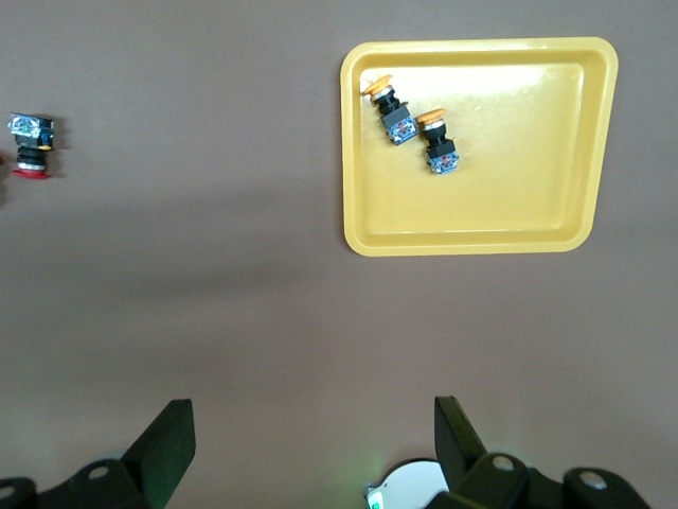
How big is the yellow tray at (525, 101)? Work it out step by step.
Real size ≈ 33.0 cm
Edge pixels: (343, 150), (604, 143)
Size in pixels = √((604 − 343)² + (150 − 143)²) = 261 px
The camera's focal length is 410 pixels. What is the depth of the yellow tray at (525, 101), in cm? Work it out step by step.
Depth = focal length × real size / size in pixels = 410 × 33.0 / 261 = 51.8 cm
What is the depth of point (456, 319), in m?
0.609
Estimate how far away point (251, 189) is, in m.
0.554
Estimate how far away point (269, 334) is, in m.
0.618
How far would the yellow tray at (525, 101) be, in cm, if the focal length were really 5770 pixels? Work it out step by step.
Depth = focal length × real size / size in pixels = 5770 × 33.0 / 261 = 729.5 cm
